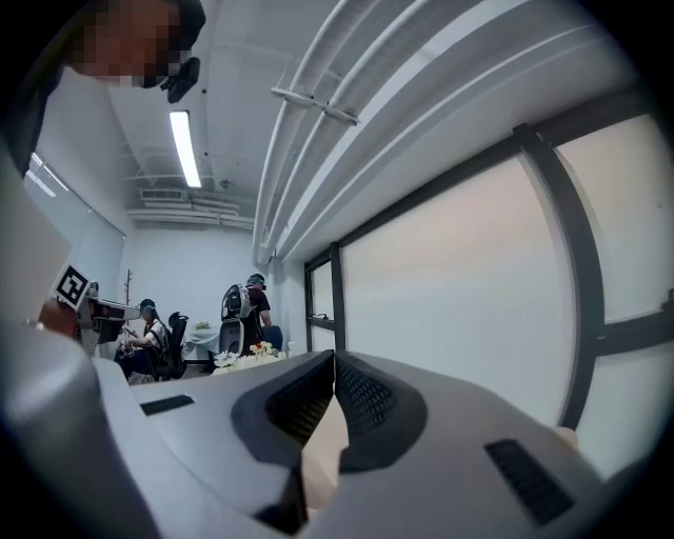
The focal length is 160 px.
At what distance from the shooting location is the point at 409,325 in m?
0.91

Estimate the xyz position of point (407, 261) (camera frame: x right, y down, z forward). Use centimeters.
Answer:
(44.4, -6.9, 95.4)

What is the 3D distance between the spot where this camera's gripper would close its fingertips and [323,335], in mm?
1888

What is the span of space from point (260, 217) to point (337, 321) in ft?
4.07

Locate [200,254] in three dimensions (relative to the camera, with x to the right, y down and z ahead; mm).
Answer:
(-2458, -331, 2363)

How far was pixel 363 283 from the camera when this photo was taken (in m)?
1.31

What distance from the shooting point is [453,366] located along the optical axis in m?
0.64

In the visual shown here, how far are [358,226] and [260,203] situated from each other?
0.84 metres

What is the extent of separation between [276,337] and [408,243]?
6.591ft

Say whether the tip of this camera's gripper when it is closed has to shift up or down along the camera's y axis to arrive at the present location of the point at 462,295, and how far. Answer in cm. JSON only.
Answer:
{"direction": "down", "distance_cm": 5.8}

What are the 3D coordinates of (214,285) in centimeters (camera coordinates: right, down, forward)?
(-215.2, 23.5, 240.3)

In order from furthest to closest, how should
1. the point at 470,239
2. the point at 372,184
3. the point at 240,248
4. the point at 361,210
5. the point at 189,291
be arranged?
1. the point at 240,248
2. the point at 189,291
3. the point at 361,210
4. the point at 372,184
5. the point at 470,239

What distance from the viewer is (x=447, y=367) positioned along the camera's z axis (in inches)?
26.22

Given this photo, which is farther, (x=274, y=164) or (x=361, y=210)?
(x=361, y=210)

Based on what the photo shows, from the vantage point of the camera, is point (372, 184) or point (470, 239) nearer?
point (470, 239)

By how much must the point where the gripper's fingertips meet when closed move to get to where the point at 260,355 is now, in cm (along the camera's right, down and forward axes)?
(-34.2, 32.8, 53.8)

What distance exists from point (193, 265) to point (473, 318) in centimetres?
359.2

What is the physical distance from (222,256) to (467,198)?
3.39 metres

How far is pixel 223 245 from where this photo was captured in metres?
2.63

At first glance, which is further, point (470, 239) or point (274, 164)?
point (274, 164)

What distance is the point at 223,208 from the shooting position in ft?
7.73

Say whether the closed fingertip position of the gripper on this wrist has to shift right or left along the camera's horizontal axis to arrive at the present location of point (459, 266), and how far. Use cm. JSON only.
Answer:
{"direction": "right", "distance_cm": 61.4}

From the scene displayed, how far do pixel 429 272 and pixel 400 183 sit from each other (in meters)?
0.52

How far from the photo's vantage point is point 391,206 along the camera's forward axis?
99.6 centimetres

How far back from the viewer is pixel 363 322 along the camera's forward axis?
128.3cm

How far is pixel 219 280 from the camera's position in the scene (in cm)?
247.2

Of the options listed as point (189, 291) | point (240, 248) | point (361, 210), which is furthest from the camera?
point (240, 248)
